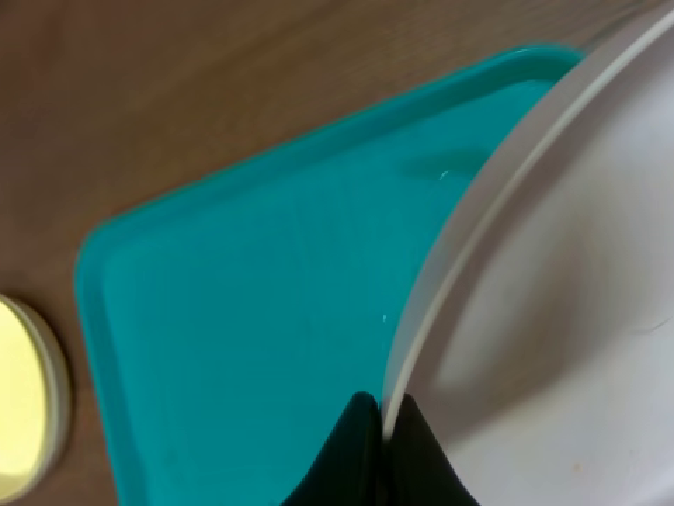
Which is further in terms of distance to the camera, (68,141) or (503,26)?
(68,141)

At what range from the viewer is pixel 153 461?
1.236 ft

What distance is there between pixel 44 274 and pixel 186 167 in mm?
189

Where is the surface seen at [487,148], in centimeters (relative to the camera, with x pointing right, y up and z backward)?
(8.9, 6.1, -26.0)

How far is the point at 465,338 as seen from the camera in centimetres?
9.8

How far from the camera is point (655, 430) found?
0.384 feet

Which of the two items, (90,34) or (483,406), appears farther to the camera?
(90,34)

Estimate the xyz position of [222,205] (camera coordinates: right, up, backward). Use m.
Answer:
(-0.084, 0.035, -0.349)

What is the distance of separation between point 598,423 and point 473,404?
40 mm

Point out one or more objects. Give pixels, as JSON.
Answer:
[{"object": "white plate", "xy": [633, 281]}]

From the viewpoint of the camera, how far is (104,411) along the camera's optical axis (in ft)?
1.288

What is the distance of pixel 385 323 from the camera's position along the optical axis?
0.288 metres

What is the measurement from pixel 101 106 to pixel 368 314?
303mm

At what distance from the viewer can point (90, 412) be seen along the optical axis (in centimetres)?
41.5

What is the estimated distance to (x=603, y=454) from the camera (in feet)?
0.385

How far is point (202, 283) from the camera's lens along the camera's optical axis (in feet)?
1.169

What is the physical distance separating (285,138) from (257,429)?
20.8 centimetres

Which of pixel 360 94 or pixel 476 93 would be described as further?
pixel 360 94
